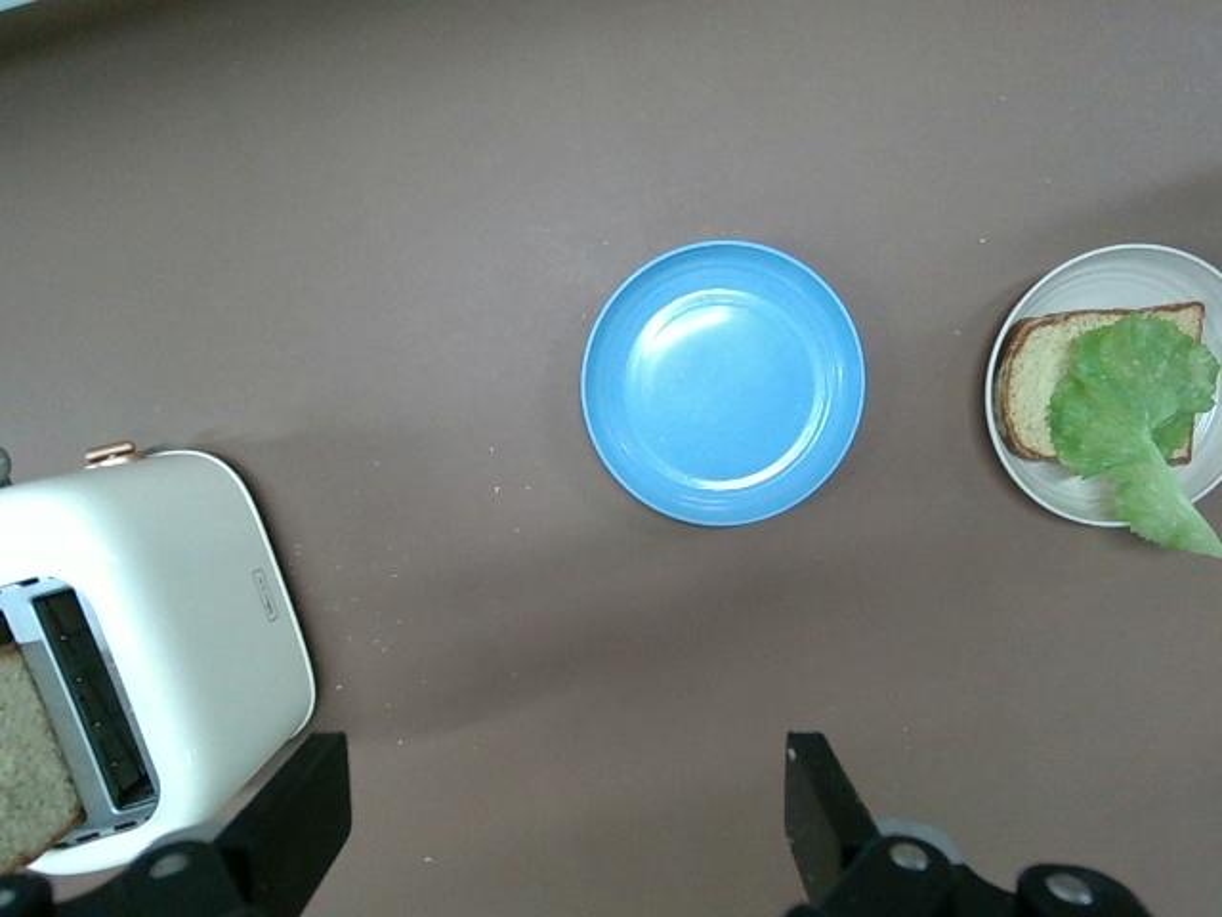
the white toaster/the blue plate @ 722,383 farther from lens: the blue plate
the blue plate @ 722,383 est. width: 19.9 centimeters
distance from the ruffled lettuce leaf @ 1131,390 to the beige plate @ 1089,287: 8.6 centimeters
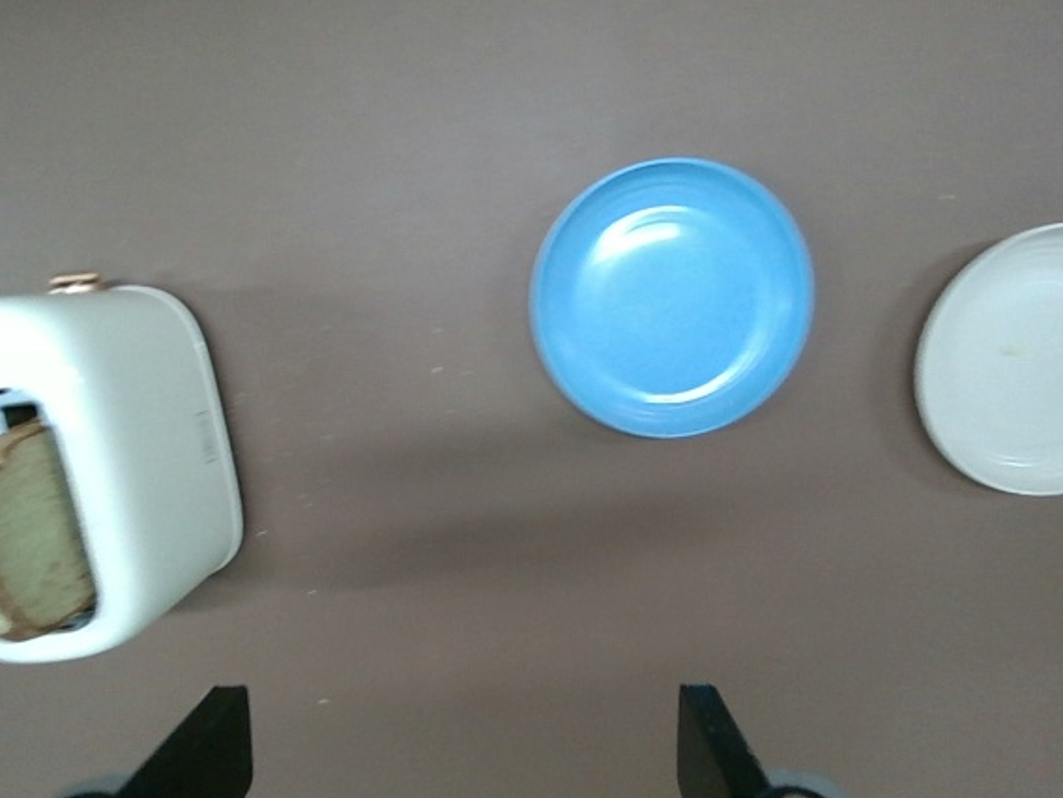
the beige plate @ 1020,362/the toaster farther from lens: the beige plate
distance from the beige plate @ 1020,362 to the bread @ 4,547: 67.3 centimeters
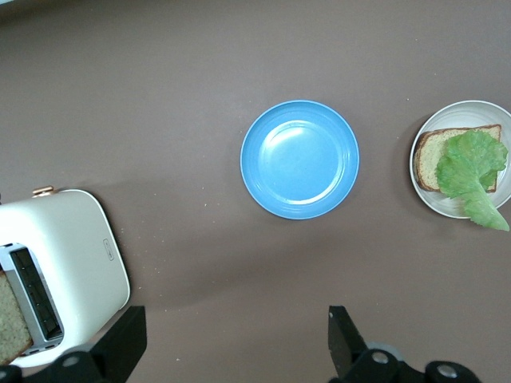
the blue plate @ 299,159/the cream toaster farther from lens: the blue plate
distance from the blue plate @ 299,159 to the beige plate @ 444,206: 26.6 centimeters
